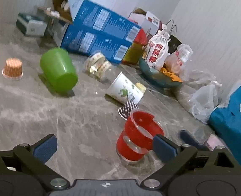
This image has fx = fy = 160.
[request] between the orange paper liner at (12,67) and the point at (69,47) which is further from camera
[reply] Between the point at (69,47) and the orange paper liner at (12,67), the one that lies farther from the camera is the point at (69,47).
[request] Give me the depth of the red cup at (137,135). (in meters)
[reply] Relative to the camera, the red cup at (137,135) sits at a depth of 0.231 meters.
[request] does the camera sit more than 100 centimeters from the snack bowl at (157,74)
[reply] No
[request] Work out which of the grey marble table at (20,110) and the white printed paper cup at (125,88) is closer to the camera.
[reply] From the camera's viewpoint, the closer of the grey marble table at (20,110) and the white printed paper cup at (125,88) is the grey marble table.
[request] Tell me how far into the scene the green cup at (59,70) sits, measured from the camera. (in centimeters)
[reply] From the viewpoint of this photo, the green cup at (59,70) is 29.7 centimeters away.
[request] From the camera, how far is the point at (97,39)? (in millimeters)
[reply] The distance between the lens and the point at (97,39) is 581 millimeters.
